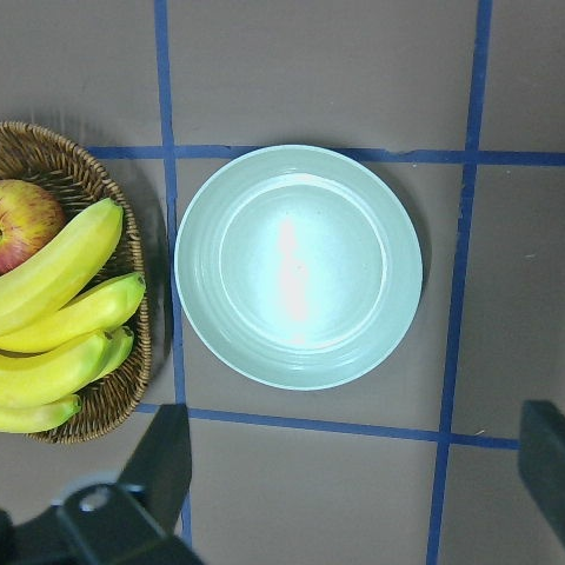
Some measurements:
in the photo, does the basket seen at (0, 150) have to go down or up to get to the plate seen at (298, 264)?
down
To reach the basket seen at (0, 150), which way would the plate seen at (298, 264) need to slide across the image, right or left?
left
